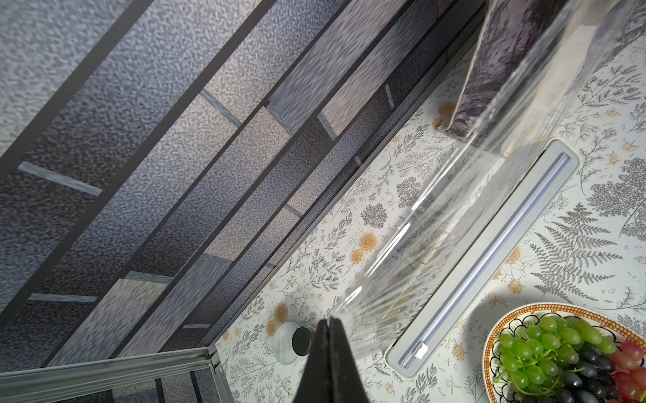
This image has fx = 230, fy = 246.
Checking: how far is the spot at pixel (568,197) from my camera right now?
I'd estimate 39.3 centimetres.
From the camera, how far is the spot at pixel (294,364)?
48.9 centimetres or so.
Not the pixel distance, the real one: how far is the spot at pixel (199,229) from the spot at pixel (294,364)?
It's about 33.4 centimetres.
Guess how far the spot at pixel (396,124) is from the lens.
About 60.0 centimetres from the camera.
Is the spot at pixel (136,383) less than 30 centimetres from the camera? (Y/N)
N
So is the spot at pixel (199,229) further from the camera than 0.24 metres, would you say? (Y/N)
Y
